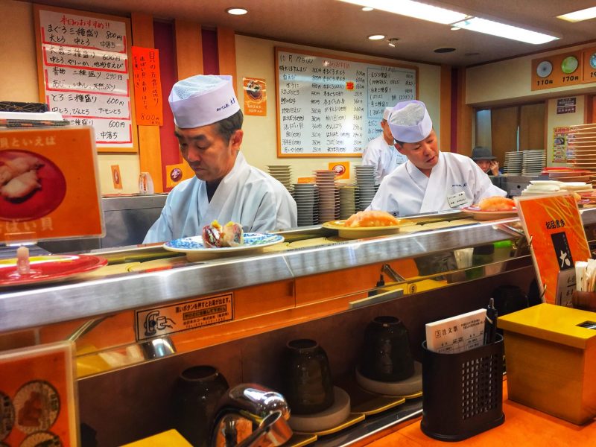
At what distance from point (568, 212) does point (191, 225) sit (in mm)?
1646

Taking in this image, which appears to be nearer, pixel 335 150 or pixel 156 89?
pixel 156 89

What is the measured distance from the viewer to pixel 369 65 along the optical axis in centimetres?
612

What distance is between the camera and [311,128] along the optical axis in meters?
5.69

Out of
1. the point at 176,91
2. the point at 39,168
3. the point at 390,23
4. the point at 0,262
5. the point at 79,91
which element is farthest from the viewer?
the point at 390,23

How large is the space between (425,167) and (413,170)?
0.08 metres

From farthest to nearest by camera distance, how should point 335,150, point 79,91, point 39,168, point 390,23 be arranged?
point 335,150, point 390,23, point 79,91, point 39,168

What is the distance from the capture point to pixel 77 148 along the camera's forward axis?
73cm

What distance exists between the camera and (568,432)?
1.01 meters

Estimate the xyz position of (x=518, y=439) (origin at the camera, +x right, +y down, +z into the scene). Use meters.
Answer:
(0.44, 0.44, 0.98)

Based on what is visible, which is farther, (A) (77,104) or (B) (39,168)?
(A) (77,104)

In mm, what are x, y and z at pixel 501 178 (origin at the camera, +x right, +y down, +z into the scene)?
(2540, -562, 6074)

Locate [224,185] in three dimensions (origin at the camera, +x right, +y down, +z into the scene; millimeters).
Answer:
(-353, -185, 2344)

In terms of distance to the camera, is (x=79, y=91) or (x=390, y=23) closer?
(x=79, y=91)

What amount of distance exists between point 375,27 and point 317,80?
919 mm

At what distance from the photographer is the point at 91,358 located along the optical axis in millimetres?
710

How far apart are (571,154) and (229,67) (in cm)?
337

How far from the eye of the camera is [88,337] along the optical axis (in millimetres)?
694

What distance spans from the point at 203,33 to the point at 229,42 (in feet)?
0.89

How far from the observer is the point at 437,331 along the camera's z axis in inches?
38.0

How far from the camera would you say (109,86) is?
427cm

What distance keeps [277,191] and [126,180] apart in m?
2.59

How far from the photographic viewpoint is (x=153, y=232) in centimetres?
254
